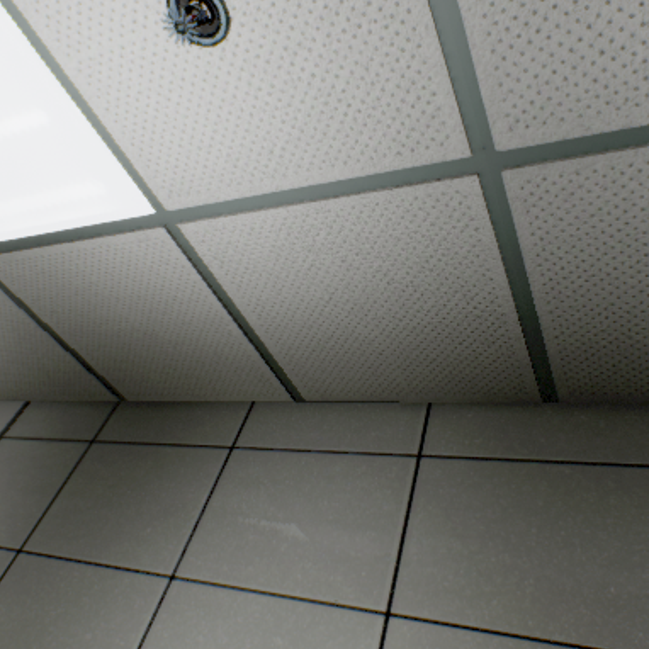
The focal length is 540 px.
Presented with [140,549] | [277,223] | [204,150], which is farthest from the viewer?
[140,549]

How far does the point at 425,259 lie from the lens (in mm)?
1501

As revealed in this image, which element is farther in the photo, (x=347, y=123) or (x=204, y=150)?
(x=204, y=150)

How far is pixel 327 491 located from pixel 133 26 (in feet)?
5.12

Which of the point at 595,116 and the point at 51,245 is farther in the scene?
the point at 51,245

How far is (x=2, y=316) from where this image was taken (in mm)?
2533

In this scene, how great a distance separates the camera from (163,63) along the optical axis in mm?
1282

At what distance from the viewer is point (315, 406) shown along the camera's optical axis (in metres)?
2.31

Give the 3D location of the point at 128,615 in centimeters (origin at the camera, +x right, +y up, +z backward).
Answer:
(-64, -96, -205)

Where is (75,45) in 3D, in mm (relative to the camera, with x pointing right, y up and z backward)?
(-598, 685, -1321)

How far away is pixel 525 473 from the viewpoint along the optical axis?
1.73 m

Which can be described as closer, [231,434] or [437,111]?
[437,111]

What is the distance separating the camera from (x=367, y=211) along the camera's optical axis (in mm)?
1434

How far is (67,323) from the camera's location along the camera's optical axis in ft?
7.90

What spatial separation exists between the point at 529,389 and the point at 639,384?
0.34 meters

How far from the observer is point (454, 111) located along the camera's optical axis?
44.6 inches

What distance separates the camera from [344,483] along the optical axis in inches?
79.1

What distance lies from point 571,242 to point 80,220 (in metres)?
1.52

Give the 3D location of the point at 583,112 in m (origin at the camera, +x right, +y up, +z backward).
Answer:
(0.54, 0.44, -1.04)

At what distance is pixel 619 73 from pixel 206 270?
53.6 inches

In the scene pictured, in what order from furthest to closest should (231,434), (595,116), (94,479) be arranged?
(94,479) → (231,434) → (595,116)

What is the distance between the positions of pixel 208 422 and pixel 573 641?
1625 mm

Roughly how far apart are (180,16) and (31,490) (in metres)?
2.30
